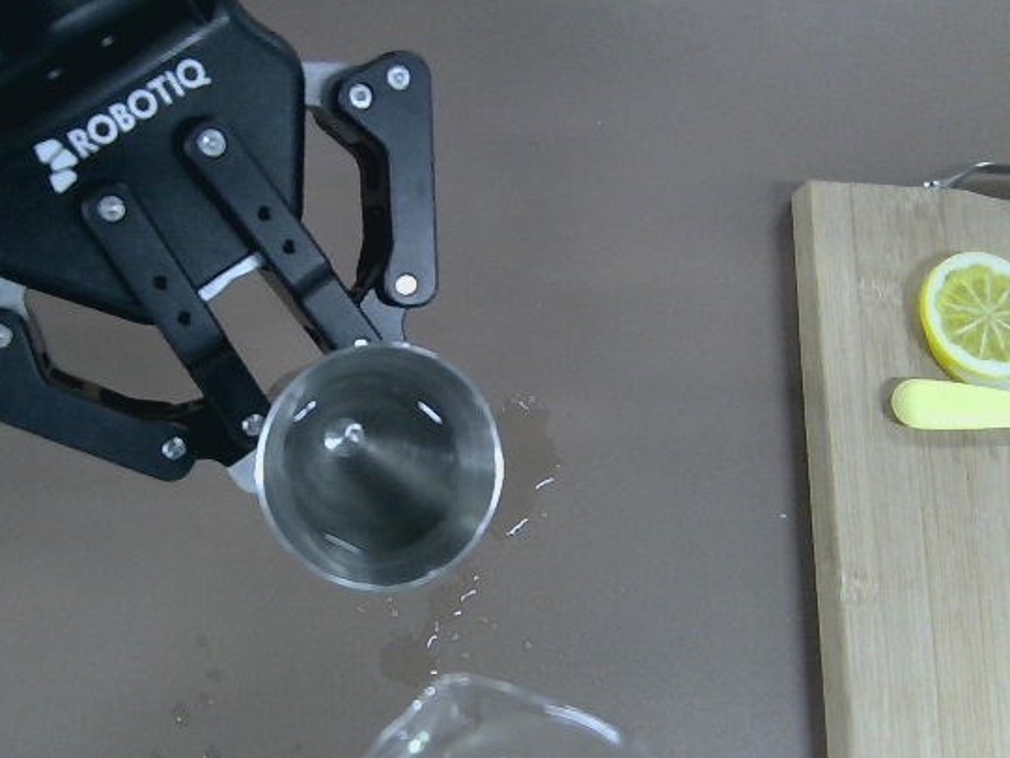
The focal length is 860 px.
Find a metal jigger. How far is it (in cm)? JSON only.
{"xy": [378, 458], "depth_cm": 19.2}
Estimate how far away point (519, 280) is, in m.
0.392
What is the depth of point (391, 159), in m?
0.209
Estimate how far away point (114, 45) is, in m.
0.176
